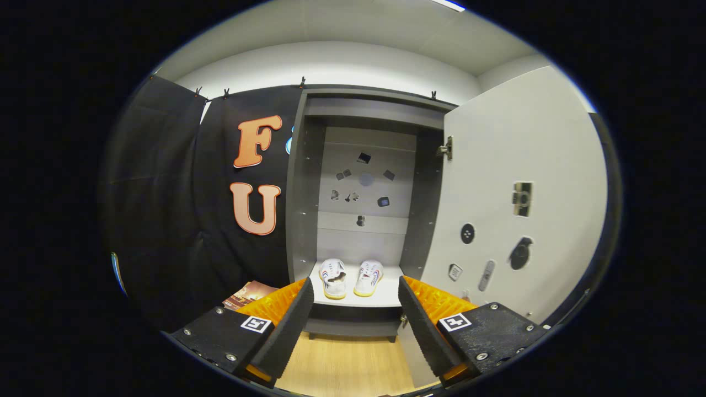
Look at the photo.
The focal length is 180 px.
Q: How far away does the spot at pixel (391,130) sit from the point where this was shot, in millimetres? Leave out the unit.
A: 609
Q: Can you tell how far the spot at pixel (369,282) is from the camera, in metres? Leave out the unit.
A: 0.519
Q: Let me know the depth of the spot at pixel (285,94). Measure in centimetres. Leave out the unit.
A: 73.2
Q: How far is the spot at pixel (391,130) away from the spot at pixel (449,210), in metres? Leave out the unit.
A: 0.427
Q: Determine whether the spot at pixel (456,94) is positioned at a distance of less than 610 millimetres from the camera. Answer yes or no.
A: No.
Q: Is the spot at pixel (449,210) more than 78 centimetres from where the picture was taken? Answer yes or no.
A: No.
